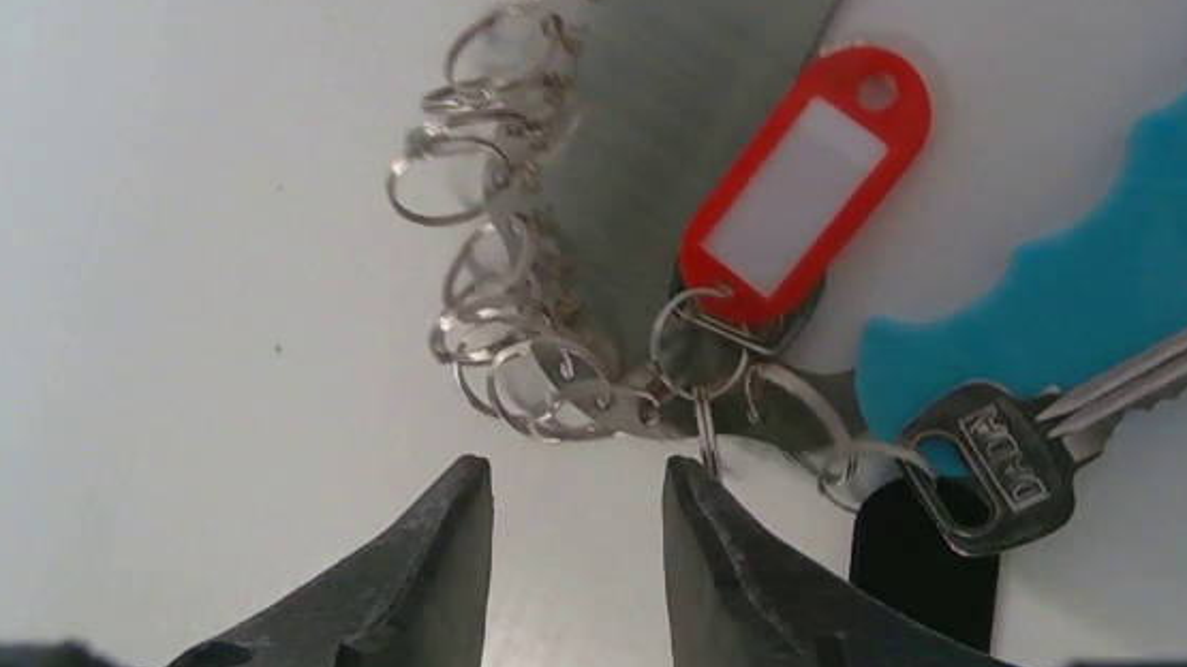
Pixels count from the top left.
Reading the image from left to right, which do you come to first, the red tag at pixel (839, 142) or the metal key at pixel (1027, 439)?
the red tag
If the photo is revealed on screen with an upward wipe, which of the red tag at pixel (839, 142) or the metal key at pixel (1027, 439) shows up first?
the metal key
If a robot sorting these two by position mixed up its rule and ordered them right-to-left instead of left-to-right, which comes first, the metal key at pixel (1027, 439) or the red tag at pixel (839, 142)?
the metal key
